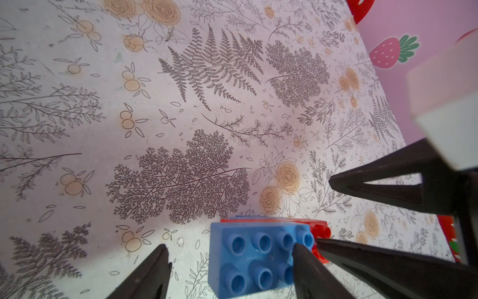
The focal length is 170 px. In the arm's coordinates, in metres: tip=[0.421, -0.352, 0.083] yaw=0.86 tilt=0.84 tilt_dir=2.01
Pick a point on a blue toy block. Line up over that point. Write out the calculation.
Blue toy block: at (251, 248)
Going straight down, the gripper lands at: (232, 249)
Offset right in the picture ≈ 0.004 m
Offset up in the picture ≈ 0.003 m
Picture right, in the arm's axes = (cos(yaw), sin(yaw)) = (cos(0.86), sin(0.86)) = (0.652, 0.758)
Picture up, in the arm's axes = (-sin(yaw), cos(yaw)) = (-0.758, 0.652)
Move = offset right × picture right + offset up × picture up = 0.004 × (0.652, 0.758) + 0.003 × (-0.758, 0.652) = (0.000, 0.005) m
Goal = tip + move = (0.421, -0.352) + (0.000, 0.005) = (0.421, -0.347) m
Length of the move = √(0.000² + 0.005²) = 0.005 m
Lined up to begin with (within 0.02 m)? 0.005 < 0.02, so yes
